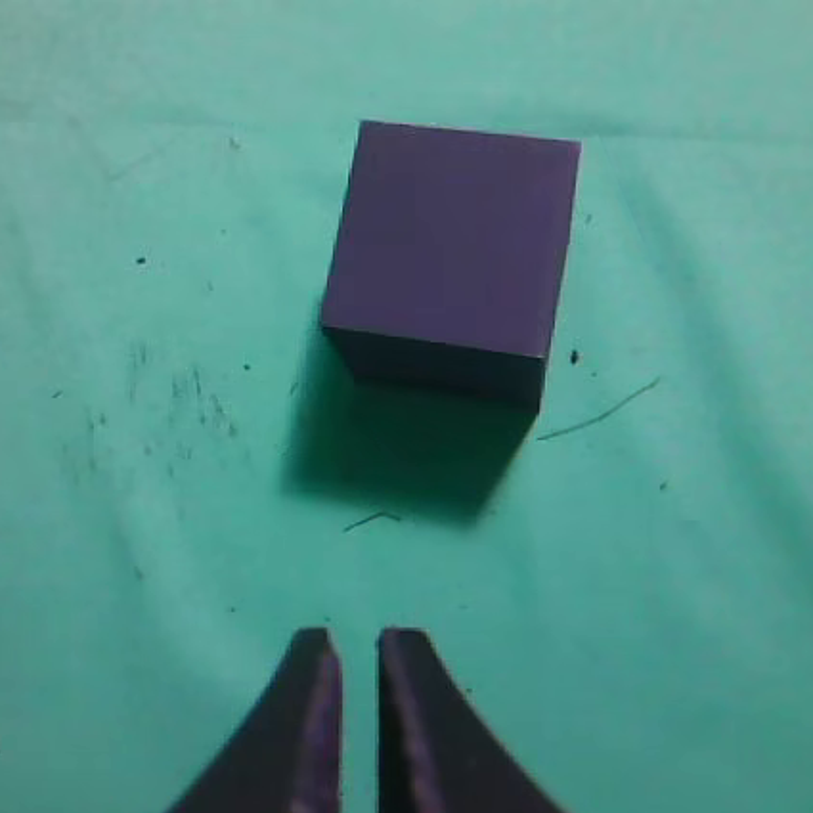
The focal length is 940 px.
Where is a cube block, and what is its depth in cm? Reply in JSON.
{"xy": [450, 259], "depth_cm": 23.3}
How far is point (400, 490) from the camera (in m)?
0.276
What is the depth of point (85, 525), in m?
0.289
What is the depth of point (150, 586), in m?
0.281
